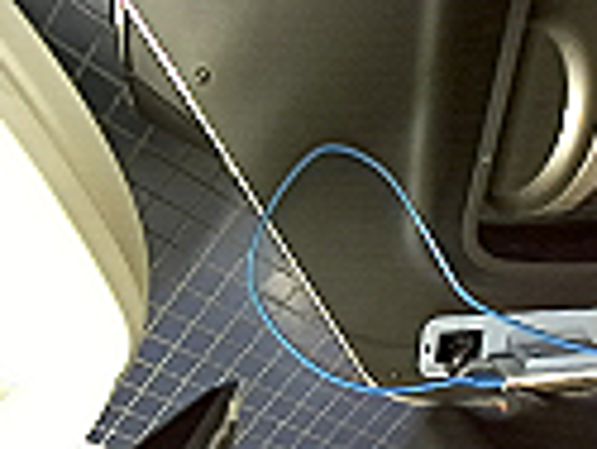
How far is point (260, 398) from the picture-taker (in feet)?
2.53

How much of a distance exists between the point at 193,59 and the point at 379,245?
7.03 inches

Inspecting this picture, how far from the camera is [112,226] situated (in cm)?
18.2

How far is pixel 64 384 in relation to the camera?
8.25 inches

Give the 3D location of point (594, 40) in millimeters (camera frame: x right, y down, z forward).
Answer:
(149, -92, 214)

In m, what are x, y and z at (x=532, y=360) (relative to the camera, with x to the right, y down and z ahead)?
(0.187, 0.109, 0.336)

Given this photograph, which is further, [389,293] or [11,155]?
[389,293]

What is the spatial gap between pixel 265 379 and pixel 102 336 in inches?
24.52

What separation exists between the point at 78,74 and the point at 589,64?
21.08 inches

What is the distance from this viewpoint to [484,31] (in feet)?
0.86

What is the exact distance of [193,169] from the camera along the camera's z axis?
608 millimetres

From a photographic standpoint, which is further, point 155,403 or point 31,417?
point 155,403

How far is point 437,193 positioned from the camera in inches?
12.00

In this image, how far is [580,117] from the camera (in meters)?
0.22

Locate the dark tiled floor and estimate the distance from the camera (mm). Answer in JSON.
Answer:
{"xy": [202, 274], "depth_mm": 667}

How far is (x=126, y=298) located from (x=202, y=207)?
1.512ft

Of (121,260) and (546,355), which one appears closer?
(121,260)

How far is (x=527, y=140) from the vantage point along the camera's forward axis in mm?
254
